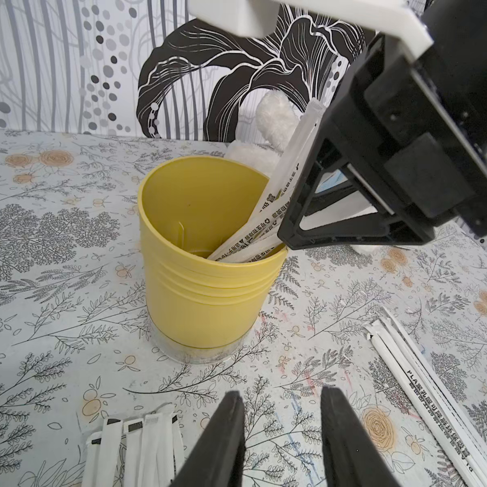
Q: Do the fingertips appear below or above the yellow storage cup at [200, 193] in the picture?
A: The fingertips appear below the yellow storage cup at [200, 193] in the picture.
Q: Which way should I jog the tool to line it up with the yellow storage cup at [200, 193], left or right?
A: I'd say left.
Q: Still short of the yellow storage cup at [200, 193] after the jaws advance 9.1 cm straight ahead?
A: yes
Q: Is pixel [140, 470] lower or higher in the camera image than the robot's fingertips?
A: Pixel [140, 470] is lower in the camera image.
